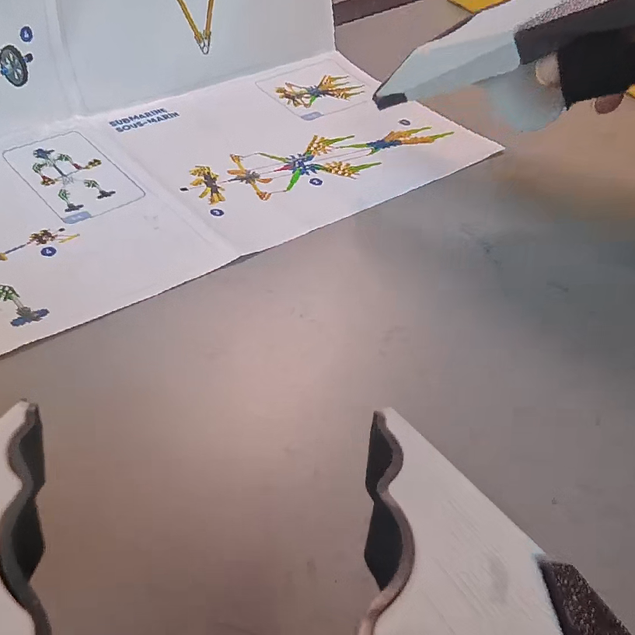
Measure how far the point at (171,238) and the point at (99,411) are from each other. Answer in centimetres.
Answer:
About 11.1 centimeters
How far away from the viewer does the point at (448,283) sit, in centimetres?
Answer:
About 31.1 centimeters
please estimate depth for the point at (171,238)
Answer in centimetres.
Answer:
About 30.6 centimeters
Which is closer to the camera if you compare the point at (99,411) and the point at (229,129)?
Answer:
The point at (99,411)
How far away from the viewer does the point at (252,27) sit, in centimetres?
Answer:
About 43.4 centimeters
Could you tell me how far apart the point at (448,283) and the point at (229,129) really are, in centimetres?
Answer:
About 16.3 centimeters
